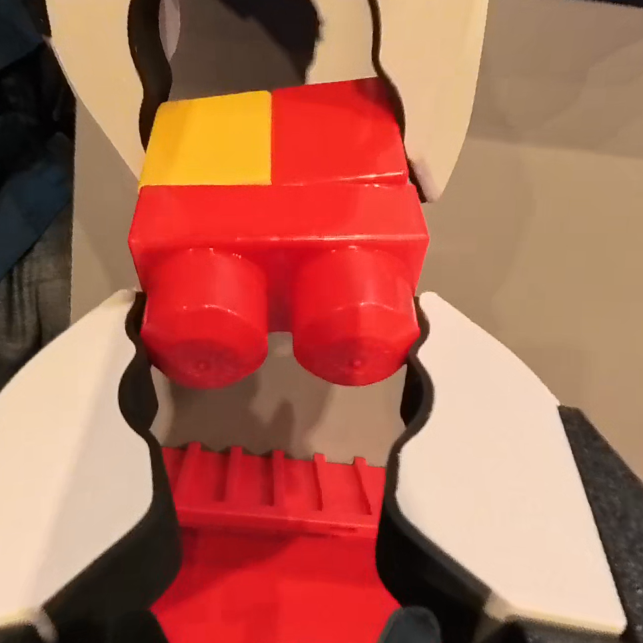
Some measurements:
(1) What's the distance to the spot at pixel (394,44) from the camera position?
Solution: approx. 123 millimeters
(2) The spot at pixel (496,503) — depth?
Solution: approx. 75 millimeters
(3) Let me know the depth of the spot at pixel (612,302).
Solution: approx. 408 millimeters
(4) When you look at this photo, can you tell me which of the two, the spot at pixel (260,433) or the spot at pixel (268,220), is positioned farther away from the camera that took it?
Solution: the spot at pixel (260,433)
